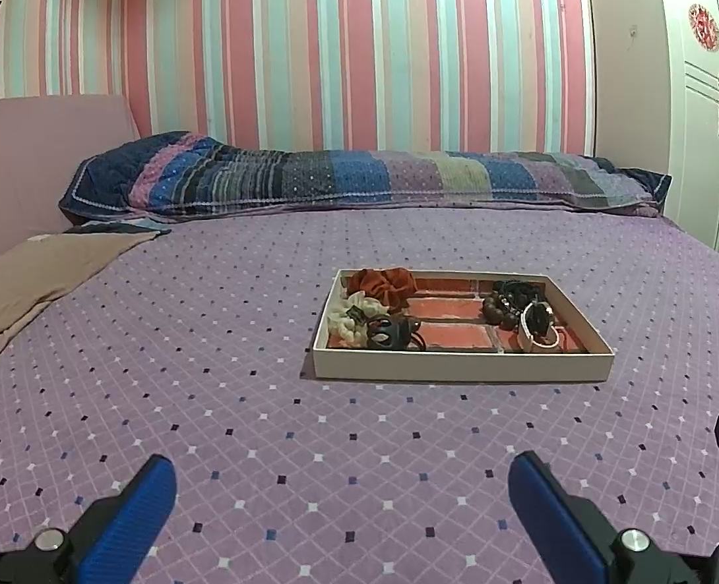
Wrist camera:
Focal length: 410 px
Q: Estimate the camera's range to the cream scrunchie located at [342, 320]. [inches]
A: Estimated at 18.4in.
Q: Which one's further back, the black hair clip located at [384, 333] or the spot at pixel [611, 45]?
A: It's the spot at pixel [611, 45].
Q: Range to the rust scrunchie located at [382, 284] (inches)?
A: 21.6in.
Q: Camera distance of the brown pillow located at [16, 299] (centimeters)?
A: I'd estimate 56.0cm.
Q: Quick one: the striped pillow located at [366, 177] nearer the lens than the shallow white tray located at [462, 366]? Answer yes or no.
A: No.
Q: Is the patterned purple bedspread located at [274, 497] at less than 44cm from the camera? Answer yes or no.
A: Yes.
